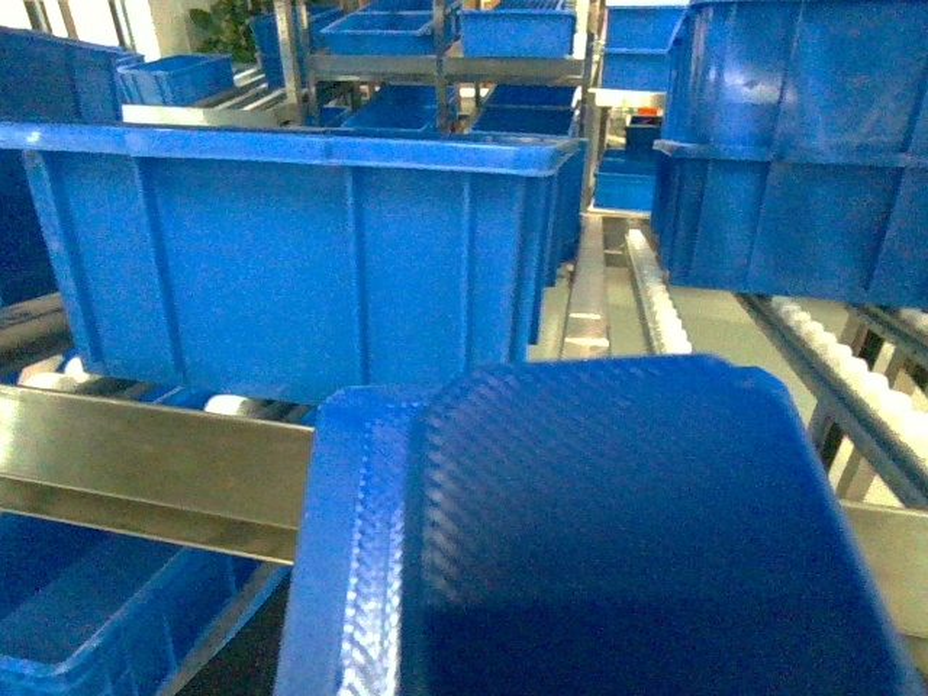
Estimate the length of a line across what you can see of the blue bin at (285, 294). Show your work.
Real size ≈ 16.6 cm
Edge pixels: (282, 399), (290, 133)
Size in the image = sqrt((290 - 282)^2 + (399 - 133)^2) = 266 px
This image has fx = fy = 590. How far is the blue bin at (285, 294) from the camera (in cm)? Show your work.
Depth = focal length * real size / size in the image = 590 * 16.6 / 266 = 36.8 cm
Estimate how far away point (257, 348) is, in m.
0.38
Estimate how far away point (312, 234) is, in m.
0.34
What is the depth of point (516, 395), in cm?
7.3
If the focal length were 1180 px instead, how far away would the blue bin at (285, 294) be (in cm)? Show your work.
Depth = focal length * real size / size in the image = 1180 * 16.6 / 266 = 73.6 cm
